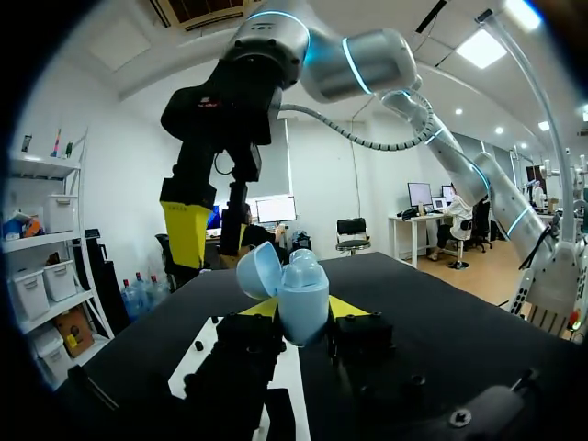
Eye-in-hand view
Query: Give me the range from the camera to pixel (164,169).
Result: About 2.3 m from the camera.
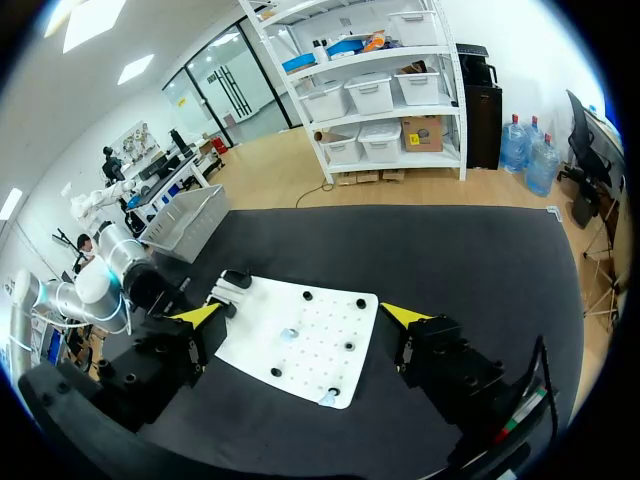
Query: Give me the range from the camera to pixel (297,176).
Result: About 2.2 m from the camera.
